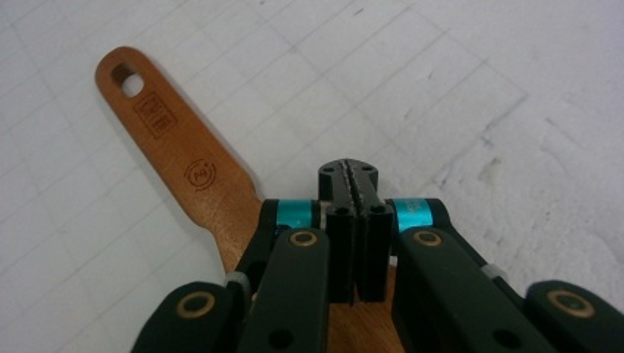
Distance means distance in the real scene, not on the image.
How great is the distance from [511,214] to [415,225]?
52 millimetres

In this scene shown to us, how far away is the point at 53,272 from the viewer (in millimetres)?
118

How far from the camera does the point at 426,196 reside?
0.355 feet

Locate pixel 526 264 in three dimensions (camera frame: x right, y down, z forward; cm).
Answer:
(6.6, 2.7, 9.8)

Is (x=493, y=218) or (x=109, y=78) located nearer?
(x=493, y=218)

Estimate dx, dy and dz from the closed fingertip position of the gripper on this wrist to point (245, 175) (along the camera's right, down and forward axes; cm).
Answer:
(-3.3, -0.7, 0.3)

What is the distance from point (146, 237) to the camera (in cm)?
11.7

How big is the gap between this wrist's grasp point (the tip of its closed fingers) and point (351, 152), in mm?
17

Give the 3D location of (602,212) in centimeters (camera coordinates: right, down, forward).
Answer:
(9.1, 1.1, 9.9)

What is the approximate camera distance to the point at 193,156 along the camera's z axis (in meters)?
0.121

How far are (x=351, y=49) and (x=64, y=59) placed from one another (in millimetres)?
135

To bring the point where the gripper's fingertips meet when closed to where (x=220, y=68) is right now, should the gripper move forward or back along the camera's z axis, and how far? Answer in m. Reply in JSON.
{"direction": "forward", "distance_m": 0.024}

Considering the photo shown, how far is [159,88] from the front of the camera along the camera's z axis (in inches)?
5.21

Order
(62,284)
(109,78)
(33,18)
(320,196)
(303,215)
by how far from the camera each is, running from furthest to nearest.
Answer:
(33,18) > (109,78) > (62,284) > (320,196) > (303,215)

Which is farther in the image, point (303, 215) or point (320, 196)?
point (320, 196)

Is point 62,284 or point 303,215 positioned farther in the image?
point 62,284

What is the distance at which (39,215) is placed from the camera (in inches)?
4.98

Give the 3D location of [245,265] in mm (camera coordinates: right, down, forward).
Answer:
(-14, 19, 66)

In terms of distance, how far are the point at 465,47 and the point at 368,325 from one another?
10.8cm

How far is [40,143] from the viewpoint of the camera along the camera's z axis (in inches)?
5.41

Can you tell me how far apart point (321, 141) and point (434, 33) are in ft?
0.211

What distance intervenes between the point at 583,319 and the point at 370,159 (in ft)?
0.248

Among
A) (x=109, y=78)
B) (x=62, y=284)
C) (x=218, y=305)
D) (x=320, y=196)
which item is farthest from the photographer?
(x=109, y=78)

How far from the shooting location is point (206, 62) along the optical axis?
0.138m

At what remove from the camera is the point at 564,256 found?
0.319 ft

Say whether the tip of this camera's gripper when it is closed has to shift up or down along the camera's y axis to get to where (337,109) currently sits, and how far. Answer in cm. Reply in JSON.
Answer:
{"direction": "up", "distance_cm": 3.2}
